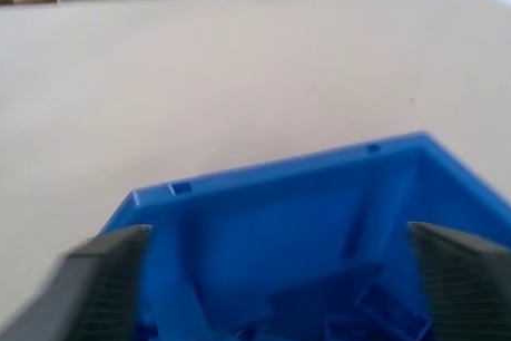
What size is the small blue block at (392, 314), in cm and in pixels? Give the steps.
Real size ≈ 3.3 cm
Edge pixels: (361, 293), (423, 334)
Size in the image = √((423 - 361)² + (334 - 293)²) = 74 px
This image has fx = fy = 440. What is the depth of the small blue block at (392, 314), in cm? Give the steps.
Depth = focal length × real size / size in the image = 440 × 3.3 / 74 = 19.6 cm
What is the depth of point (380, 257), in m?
0.23
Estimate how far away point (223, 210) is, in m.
0.18
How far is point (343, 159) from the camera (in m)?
0.20
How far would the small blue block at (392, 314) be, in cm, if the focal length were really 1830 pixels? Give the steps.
Depth = focal length × real size / size in the image = 1830 × 3.3 / 74 = 81.6 cm
